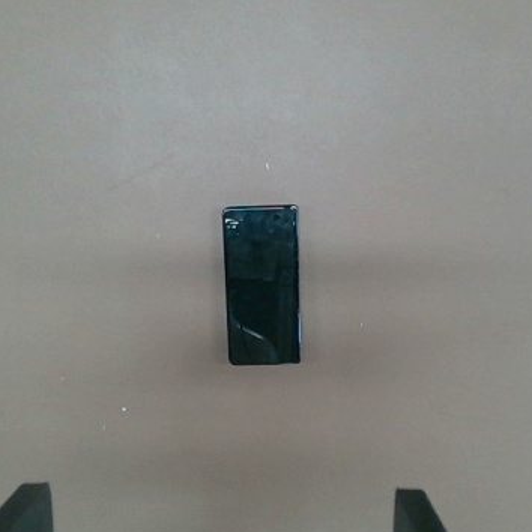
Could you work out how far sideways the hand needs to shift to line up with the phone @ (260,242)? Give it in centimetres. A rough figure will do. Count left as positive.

-1

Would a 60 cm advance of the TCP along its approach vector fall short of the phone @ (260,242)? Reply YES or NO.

NO

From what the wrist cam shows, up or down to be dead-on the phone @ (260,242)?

up

